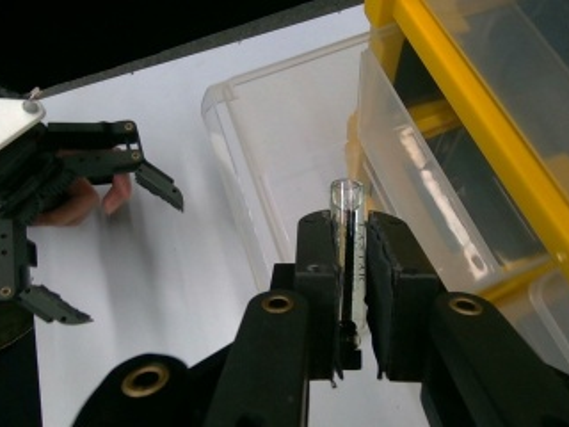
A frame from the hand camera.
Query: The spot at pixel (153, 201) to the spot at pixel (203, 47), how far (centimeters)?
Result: 89.0 cm.
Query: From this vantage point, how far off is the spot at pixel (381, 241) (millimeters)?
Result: 87 mm.
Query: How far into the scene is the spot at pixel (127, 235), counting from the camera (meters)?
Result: 0.366 m.
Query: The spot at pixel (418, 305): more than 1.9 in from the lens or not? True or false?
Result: True.
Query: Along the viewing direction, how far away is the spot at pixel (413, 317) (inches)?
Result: 2.9 in.
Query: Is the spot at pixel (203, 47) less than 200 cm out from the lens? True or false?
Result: True.
